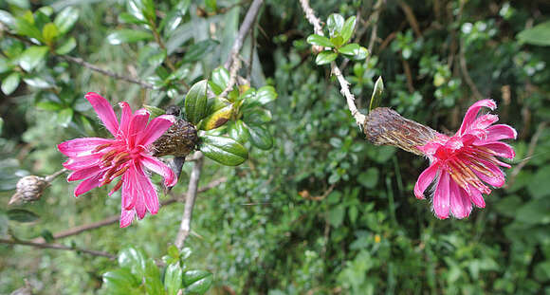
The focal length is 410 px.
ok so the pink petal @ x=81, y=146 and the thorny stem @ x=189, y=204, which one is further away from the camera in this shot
the thorny stem
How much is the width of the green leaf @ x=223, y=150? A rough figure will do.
1 centimetre
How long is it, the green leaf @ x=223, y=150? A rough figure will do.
2 centimetres
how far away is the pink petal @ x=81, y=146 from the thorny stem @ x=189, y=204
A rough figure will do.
7 centimetres
